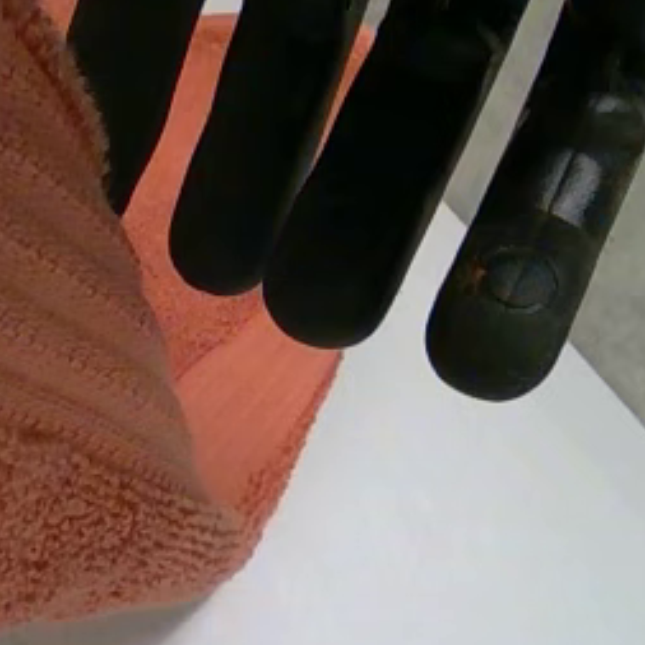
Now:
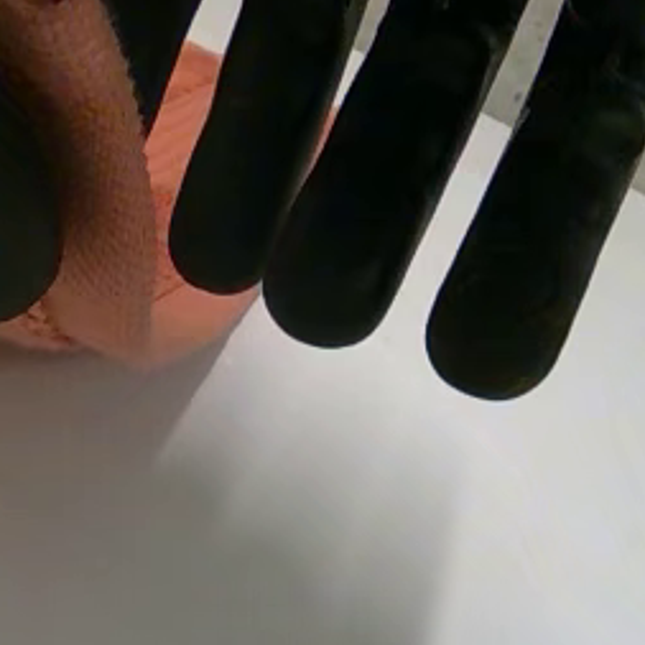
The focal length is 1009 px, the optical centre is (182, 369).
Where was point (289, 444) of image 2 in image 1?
out of view
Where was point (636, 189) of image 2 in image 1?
[639, 420]
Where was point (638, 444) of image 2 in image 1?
out of view
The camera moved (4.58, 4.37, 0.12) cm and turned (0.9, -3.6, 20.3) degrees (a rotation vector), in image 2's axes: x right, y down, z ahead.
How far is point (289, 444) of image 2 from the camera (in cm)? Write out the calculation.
Match in image 1: out of view, so can't triangulate
Depth ≈ 22.3 cm
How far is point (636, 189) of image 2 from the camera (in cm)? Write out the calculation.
Match in image 1: (639, 420)
Lens distortion: small
Corrected for the turn = (639, 420) rotated by (-0.9, 3.6, -20.3) degrees = (708, 259)
Shift in x = 708 − 636 = 72 px
Pixels from centre = 708 − 182 = 526 px
Depth = (focal length × move right − pixels from centre × move ahead) ÷ shift = (1009 × 4.58 − 526 × 0.12) ÷ 72 = (4621.22 − 63.12) ÷ 72 = 4558.1 ÷ 72 = 63.3 cm
